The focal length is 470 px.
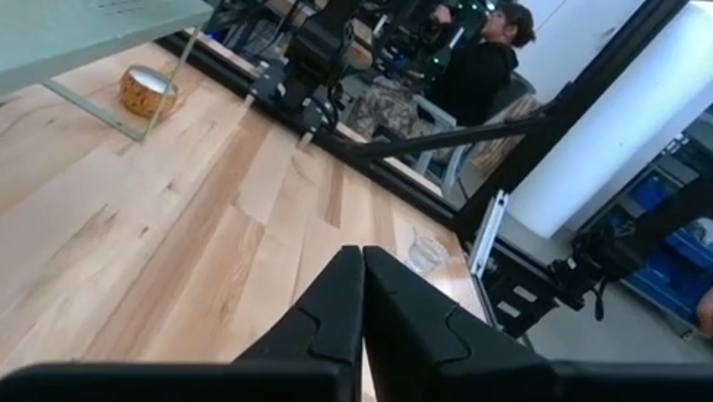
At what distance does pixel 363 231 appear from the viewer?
644 millimetres

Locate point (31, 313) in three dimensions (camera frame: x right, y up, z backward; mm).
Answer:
(-200, -69, -275)

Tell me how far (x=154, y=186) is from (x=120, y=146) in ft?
0.194

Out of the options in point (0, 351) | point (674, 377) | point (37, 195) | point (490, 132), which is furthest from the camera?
point (490, 132)

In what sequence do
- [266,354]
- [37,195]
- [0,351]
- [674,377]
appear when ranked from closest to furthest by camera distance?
[674,377] → [266,354] → [0,351] → [37,195]

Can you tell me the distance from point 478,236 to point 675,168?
447.5 centimetres

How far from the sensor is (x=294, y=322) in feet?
0.227

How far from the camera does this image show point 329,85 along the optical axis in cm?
74.7

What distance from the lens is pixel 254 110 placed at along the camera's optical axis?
755 mm

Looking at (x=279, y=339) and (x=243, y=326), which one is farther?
(x=243, y=326)

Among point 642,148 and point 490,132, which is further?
point 642,148

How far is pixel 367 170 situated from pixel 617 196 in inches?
175.55

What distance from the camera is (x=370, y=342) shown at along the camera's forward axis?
9.1 centimetres

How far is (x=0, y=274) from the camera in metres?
0.282

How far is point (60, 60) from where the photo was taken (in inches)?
8.35

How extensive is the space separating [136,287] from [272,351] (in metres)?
0.320

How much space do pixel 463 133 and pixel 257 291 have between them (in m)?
0.499

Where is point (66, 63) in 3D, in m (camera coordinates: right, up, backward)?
(-0.142, 0.067, -0.218)

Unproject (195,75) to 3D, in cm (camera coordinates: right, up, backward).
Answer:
(-25.4, 19.7, -71.7)

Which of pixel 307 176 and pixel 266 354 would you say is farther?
pixel 307 176

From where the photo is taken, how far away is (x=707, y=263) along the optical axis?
14.524 ft

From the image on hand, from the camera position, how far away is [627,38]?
0.693m

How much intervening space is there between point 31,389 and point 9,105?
0.478 metres
